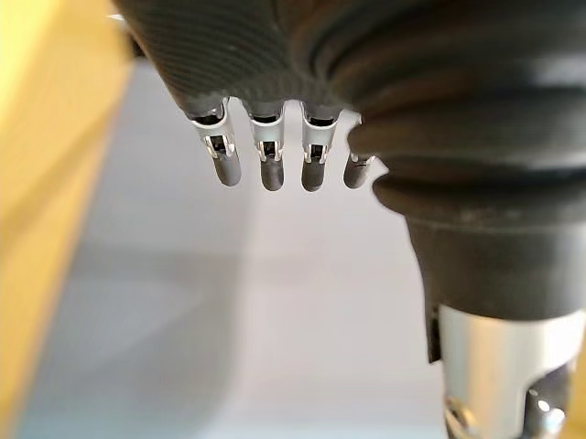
Question: How far is the spot at pixel (434, 168) to the spot at pixel (111, 253)? Give it in cm. Leave out the unit.
Answer: 67.9

Question: How far is the spot at pixel (135, 267) to the spot at pixel (446, 137)? Give it in cm. Leave out the unit.
Answer: 66.4

Question: How far is the spot at pixel (424, 209) to the spot at pixel (231, 77)? Give it in cm. Leave out the unit.
Answer: 5.9

Question: Tell me how far into the scene the spot at pixel (135, 267) sits, measured from the camera. Give it in cm. Leave out the unit.
Answer: 58.9

Question: For this image, determine the depth of the spot at pixel (560, 409). Give it in cm. Leave out the unit.
Answer: 6.4

